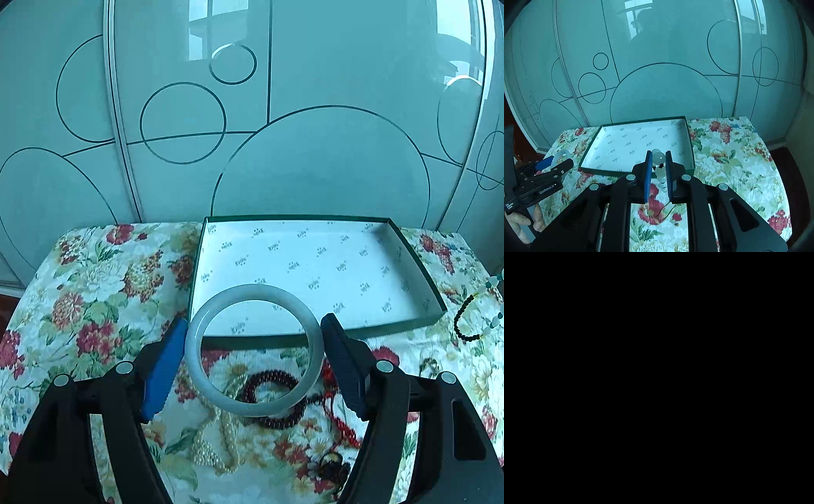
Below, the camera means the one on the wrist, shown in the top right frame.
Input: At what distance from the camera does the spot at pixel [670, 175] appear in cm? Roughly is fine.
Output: 8 cm.
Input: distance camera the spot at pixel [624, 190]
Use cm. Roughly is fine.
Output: 7 cm.
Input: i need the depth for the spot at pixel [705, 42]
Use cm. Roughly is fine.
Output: 30 cm.
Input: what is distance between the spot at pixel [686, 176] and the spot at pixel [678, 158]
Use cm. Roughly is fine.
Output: 24 cm.
